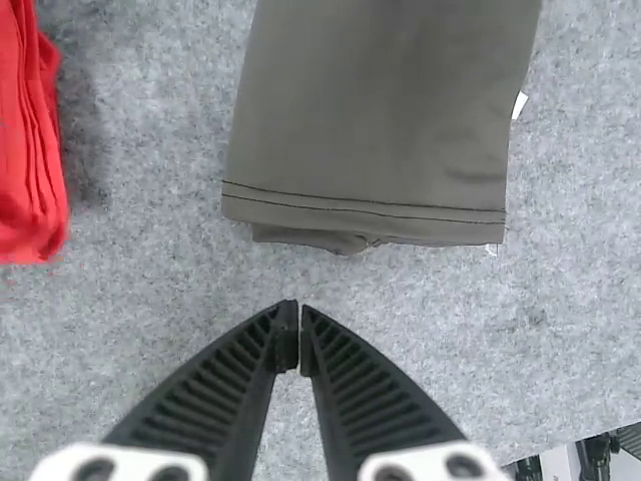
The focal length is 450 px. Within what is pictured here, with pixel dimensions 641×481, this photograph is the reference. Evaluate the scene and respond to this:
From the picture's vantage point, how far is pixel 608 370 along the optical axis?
1.056 ft

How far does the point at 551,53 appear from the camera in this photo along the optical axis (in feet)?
0.914

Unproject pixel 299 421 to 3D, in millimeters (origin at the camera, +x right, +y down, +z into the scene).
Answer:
(-20, 115, 290)

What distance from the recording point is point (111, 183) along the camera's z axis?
250 mm

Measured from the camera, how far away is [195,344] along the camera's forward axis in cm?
27.1

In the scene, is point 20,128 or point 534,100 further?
point 534,100

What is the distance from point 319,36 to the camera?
23.8 centimetres

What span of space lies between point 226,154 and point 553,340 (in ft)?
0.812

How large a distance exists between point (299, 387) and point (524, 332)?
15.5cm

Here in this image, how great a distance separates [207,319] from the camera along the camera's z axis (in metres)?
0.270

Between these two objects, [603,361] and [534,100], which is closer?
[534,100]

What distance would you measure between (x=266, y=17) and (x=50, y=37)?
4.44 inches

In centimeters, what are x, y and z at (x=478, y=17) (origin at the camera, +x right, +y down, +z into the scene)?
(7.6, -11.6, 23.5)

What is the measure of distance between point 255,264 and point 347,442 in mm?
193

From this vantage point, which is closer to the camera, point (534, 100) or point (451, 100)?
point (451, 100)

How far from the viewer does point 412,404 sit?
92mm

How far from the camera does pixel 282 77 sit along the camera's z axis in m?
0.237

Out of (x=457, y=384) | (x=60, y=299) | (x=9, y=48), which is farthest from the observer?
(x=457, y=384)

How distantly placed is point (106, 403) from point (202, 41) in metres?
0.214

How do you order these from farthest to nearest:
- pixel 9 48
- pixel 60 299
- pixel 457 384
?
1. pixel 457 384
2. pixel 60 299
3. pixel 9 48

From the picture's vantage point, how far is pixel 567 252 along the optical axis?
303 mm

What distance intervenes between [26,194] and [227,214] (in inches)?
3.67

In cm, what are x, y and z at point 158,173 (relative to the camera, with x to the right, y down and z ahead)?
(-9.6, -3.8, 25.3)
